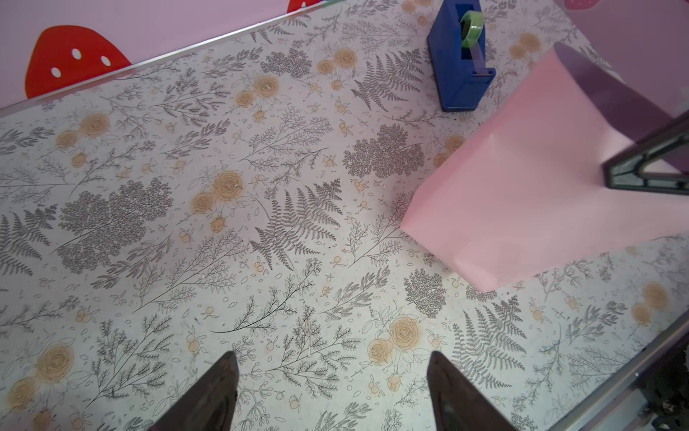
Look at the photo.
Query: The blue tape dispenser at pixel (458, 67), relative to the gripper: left side or right side?
Result: right
Query: In its own camera frame, must the tool tip rise or drop to point straight at the blue tape dispenser at pixel (458, 67)?
Result: up
Query: How far forward until the jaws are level with the blue tape dispenser at pixel (458, 67)? (in cm) Leave out the unit.
Result: 36.7
